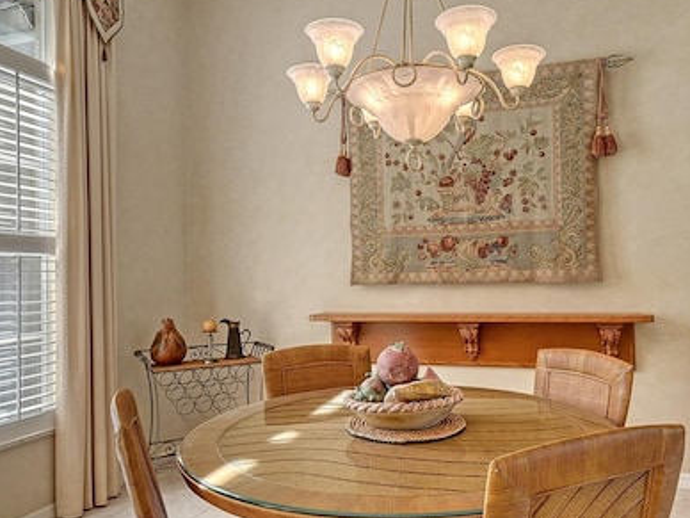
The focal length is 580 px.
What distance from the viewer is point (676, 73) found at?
3.14 m

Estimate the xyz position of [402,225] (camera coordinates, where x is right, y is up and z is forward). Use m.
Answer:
(0.37, 0.21, 3.64)

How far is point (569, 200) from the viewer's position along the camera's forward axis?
3.26 metres

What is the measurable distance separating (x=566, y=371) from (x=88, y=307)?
7.81 feet

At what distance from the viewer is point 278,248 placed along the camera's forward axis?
4029 mm

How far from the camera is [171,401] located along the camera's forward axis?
3991 mm

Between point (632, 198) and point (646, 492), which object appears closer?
point (646, 492)

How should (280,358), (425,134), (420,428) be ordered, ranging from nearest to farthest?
(420,428)
(425,134)
(280,358)

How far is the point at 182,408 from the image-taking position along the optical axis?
4.04 meters

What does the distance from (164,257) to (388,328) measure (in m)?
1.59

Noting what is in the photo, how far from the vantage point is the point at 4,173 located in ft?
9.35

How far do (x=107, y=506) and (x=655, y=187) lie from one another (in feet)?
11.3

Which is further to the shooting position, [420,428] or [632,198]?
[632,198]

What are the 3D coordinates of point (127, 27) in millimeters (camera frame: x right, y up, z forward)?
(-1340, 1431, 3718)

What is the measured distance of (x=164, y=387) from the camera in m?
3.95

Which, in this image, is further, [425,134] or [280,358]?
[280,358]

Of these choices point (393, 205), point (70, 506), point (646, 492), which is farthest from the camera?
point (393, 205)

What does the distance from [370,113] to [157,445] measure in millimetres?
2716

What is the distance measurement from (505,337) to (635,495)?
231 cm

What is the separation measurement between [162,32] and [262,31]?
2.18 feet

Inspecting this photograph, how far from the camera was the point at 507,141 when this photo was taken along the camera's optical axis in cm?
340

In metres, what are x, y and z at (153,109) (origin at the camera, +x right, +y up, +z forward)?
(-1.25, 0.99, 3.95)

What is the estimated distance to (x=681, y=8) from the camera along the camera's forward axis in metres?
3.15
